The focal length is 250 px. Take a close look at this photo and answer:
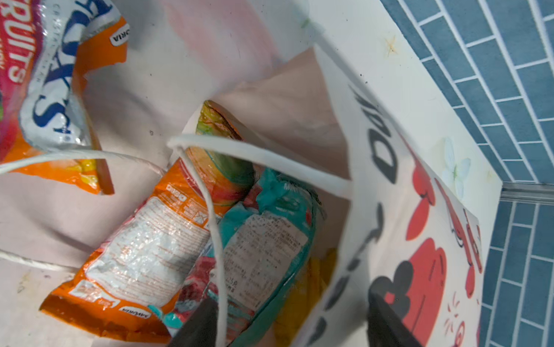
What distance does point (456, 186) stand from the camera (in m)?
0.45

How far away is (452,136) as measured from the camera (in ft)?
1.43

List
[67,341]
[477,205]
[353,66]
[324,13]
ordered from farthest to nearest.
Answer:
1. [477,205]
2. [353,66]
3. [324,13]
4. [67,341]

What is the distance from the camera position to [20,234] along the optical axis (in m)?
0.17

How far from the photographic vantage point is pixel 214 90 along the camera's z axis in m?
0.22

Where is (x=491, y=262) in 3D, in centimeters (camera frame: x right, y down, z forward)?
(50.4, 19.5, 56.8)

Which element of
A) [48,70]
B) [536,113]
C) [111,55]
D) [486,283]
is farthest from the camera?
[486,283]

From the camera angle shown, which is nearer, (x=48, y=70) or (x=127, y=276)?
(x=48, y=70)

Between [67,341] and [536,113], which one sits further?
[536,113]

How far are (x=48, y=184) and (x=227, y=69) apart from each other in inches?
6.04

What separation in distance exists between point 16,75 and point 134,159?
76 mm

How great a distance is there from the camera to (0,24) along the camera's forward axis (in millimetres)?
123

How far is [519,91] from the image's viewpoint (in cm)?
36.9

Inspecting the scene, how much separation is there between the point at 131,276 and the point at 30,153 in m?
0.08

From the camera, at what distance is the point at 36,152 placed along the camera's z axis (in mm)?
132

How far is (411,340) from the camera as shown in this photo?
70mm

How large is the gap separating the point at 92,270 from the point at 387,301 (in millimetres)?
165

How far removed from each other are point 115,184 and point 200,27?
0.14 m

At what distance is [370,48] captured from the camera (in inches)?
12.70

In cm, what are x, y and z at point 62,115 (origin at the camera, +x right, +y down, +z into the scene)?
(-10.4, -2.6, 12.6)

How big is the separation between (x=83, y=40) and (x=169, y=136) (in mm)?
83

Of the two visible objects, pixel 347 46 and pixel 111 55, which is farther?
pixel 347 46

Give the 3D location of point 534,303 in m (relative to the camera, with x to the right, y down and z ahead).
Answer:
(0.519, 0.243, 0.483)
